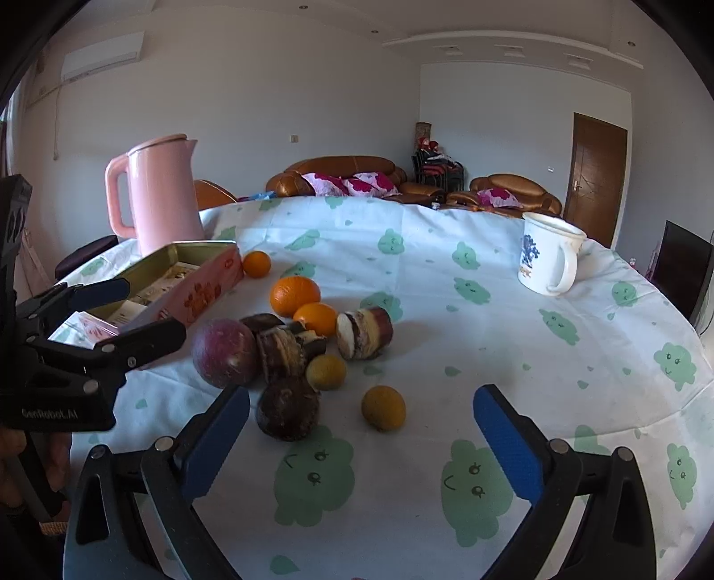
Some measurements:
For someone standing behind the camera and facing the same way, is the small yellow fruit @ x=325, y=373 to their left or right of the white mug?
left

One statement says the white mug is right of the image centre; another says it is left. Which should be rejected, the second or the first?
the second

Hauling the pink kettle over to the small yellow fruit @ x=325, y=373, which side of the pink kettle is the leading side, right or left?
right

Does the small yellow fruit @ x=325, y=373 fail to be nearer the camera than the white mug?
no

If the pink kettle were pushed to the right in the image, would it end up nearer the photo's centre?
yes

